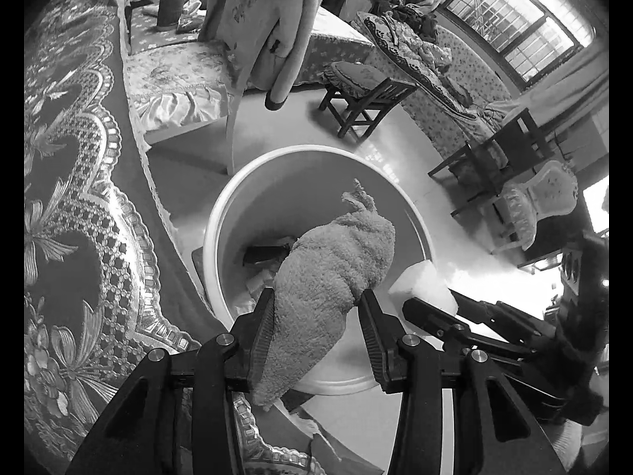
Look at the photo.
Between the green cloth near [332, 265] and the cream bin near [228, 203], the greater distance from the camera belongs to the cream bin.
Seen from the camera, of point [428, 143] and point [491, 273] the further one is point [428, 143].
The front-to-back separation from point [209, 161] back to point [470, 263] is 51.5 cm.
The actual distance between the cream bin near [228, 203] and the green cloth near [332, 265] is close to 13.6 cm.
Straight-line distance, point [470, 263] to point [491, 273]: 33.8 cm.
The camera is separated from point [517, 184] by 138.2 cm.
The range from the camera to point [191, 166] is 90.3 cm.
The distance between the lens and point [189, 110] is 51.5 cm.
